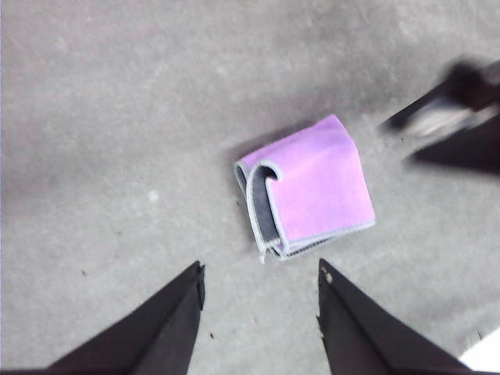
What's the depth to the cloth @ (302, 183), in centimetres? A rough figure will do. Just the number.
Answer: 36
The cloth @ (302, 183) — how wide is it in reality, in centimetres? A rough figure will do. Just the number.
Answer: 13
